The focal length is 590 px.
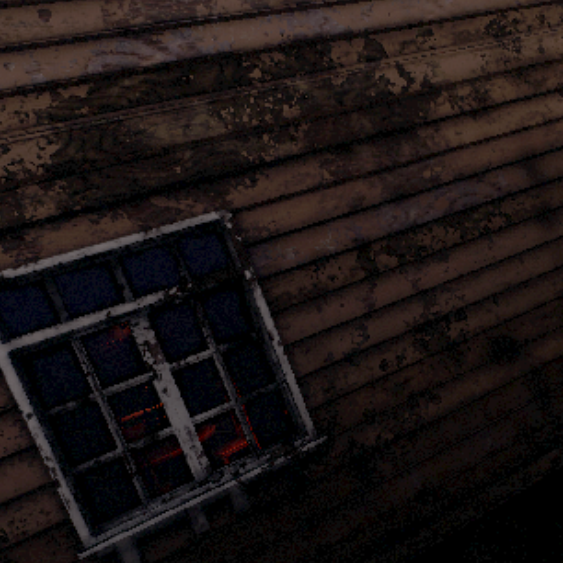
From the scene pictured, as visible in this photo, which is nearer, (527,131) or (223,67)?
(223,67)

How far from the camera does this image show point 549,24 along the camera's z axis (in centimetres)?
472

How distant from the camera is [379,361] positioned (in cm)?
381

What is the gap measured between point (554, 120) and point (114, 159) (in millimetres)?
3257

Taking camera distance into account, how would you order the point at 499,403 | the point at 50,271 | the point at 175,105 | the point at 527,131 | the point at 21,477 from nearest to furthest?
the point at 21,477
the point at 50,271
the point at 175,105
the point at 499,403
the point at 527,131

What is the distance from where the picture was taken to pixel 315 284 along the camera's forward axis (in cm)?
376

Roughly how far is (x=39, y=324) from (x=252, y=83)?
12.1 m

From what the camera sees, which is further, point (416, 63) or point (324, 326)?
point (416, 63)

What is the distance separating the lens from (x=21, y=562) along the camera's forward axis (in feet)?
9.91

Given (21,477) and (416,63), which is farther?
(416,63)

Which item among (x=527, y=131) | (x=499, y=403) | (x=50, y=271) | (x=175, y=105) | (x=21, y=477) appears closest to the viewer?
(x=21, y=477)

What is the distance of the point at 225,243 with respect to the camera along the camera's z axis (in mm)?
3670

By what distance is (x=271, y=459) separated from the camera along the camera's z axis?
3.44 metres

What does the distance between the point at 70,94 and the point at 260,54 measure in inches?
44.6

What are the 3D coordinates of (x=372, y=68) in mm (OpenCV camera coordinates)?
(640, -1365, 4128)

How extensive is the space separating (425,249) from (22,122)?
2457 mm

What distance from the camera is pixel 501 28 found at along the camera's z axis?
4561 millimetres

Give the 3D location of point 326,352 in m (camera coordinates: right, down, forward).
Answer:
(0.30, 0.47, 3.70)

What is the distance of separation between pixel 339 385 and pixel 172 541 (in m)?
1.35

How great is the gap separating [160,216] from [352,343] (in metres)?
1.36

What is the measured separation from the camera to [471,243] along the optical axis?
4.18 m

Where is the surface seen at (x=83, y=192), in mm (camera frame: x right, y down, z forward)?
(-1021, -437, 3447)

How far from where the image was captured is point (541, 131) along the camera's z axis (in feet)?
14.9
